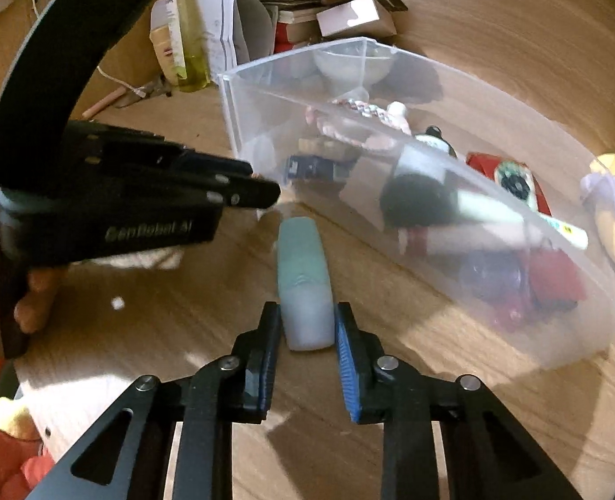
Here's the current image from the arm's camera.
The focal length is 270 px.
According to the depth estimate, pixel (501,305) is 4.2 inches from the camera.
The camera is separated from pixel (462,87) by 6.7 inches.
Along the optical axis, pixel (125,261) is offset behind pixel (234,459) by 2.2 inches.
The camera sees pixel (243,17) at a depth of 8.0 inches.
